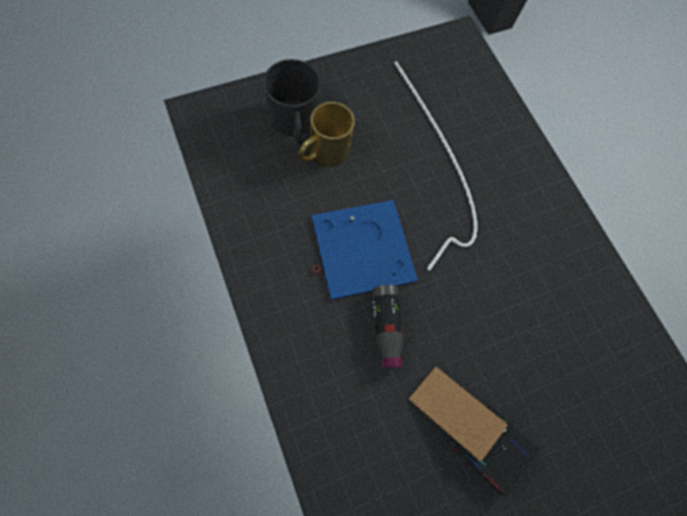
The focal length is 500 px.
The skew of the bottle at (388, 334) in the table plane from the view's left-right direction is 86 degrees.
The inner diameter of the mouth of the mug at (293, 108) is 4 inches.
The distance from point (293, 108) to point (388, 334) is 16 inches.
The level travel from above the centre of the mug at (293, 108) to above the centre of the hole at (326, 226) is 9 inches.
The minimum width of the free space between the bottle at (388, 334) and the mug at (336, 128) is 10 inches.
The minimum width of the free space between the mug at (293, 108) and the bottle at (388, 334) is 11 inches.
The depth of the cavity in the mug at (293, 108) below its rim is 4 inches.
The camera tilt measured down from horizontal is 71 degrees.
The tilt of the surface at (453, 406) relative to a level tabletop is 15 degrees.
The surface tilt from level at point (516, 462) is 0 degrees.
